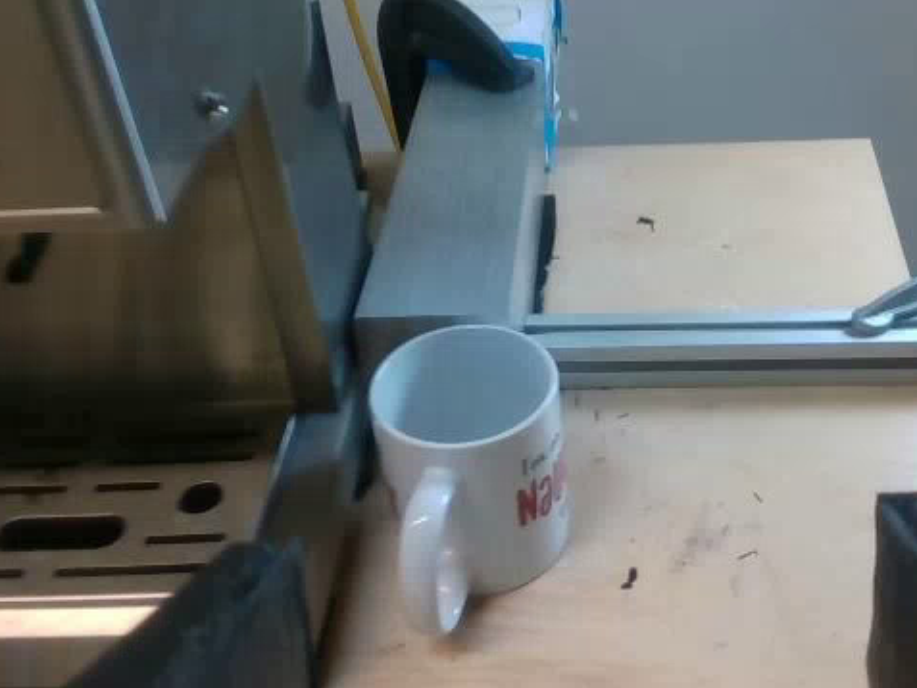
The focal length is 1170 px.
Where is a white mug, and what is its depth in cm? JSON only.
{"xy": [477, 458], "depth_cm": 48.0}
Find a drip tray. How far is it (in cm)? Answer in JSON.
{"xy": [83, 533], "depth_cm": 51.0}
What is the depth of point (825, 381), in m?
0.633
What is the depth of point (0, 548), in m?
0.505
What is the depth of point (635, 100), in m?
1.506
